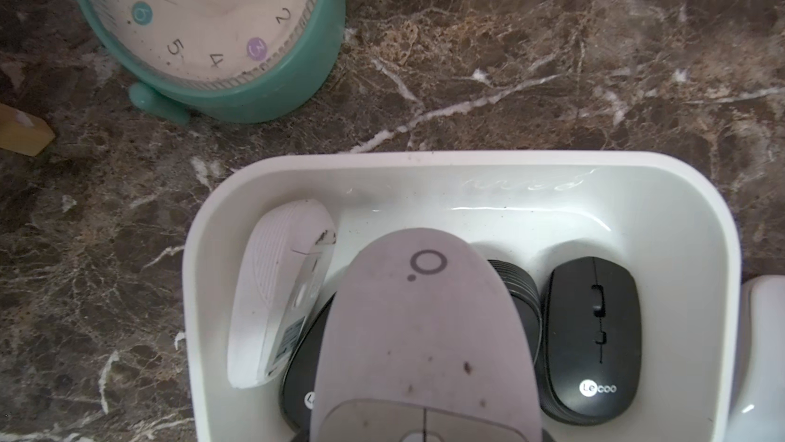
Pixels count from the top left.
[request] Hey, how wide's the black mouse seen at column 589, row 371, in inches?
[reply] 2.2 in.
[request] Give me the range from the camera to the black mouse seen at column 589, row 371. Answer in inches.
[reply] 7.1 in.
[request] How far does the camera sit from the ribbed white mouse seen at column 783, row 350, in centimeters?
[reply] 18.6 cm.
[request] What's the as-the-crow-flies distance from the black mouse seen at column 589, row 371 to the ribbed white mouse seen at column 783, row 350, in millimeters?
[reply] 119 mm.
